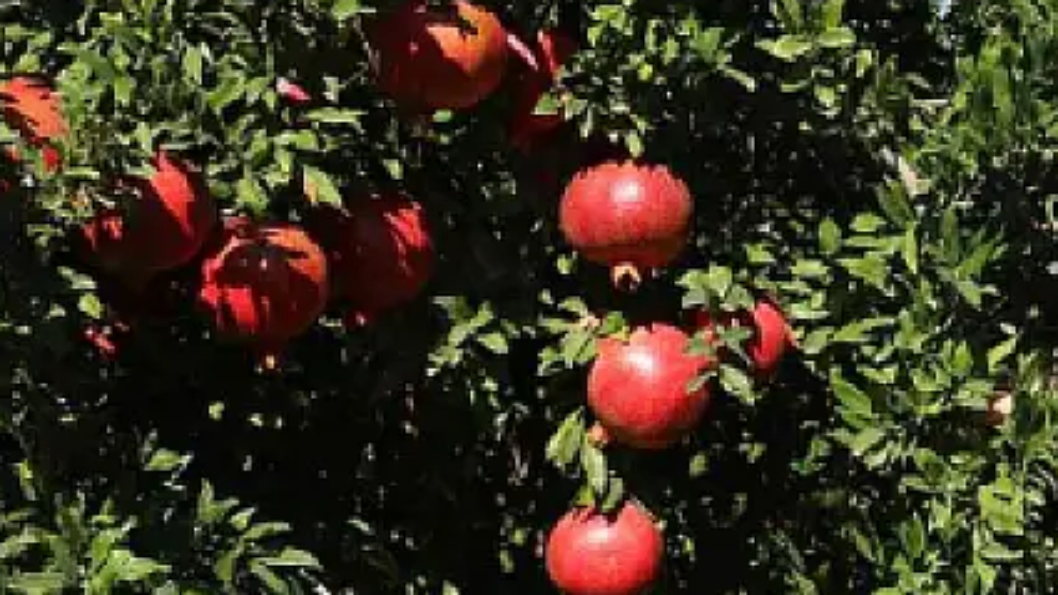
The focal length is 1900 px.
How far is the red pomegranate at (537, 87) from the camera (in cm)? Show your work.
Edge pixels: (538, 31), (536, 148)
Real size ≈ 15.2 cm
Size in pixels = sqrt((538 - 536)^2 + (148 - 31)^2) = 117 px
Distance from the camera = focal length * real size / size in pixels = 1900 * 15.2 / 117 = 246.8 cm
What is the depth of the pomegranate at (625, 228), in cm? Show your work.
Edge pixels: (558, 219), (692, 219)
Real size ≈ 16.7 cm
Size in pixels = 692 - 558 = 134 px
Distance from the camera = focal length * real size / size in pixels = 1900 * 16.7 / 134 = 236.8 cm
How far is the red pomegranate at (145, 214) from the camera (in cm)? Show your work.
Edge pixels: (100, 269), (199, 175)
Real size ≈ 15.2 cm
Size in pixels = sqrt((199 - 100)^2 + (269 - 175)^2) = 137 px
Distance from the camera = focal length * real size / size in pixels = 1900 * 15.2 / 137 = 210.8 cm
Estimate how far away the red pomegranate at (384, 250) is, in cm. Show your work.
Edge pixels: (380, 196), (380, 315)
Real size ≈ 14.7 cm
Size in pixels = 315 - 196 = 119 px
Distance from the camera = focal length * real size / size in pixels = 1900 * 14.7 / 119 = 234.7 cm
